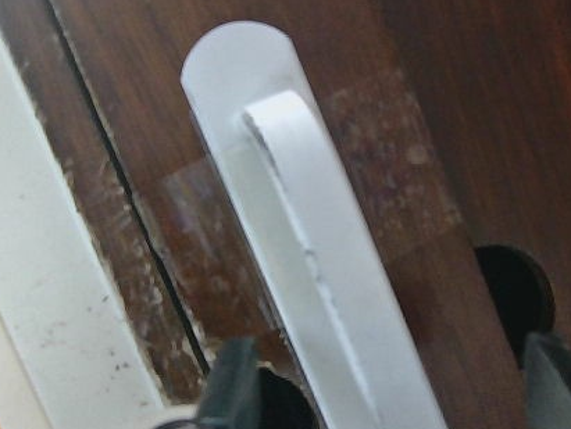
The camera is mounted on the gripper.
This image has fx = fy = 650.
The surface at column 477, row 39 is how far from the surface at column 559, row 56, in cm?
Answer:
Close to 2.6 cm.
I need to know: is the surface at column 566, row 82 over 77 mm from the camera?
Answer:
Yep.
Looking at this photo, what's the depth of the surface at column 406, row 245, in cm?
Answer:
Estimated at 17.5 cm.
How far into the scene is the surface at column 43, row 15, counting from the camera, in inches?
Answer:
Roughly 6.4 in from the viewpoint.
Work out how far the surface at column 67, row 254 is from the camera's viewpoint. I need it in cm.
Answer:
Approximately 17.2 cm.
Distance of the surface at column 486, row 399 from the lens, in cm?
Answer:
Estimated at 18.0 cm.
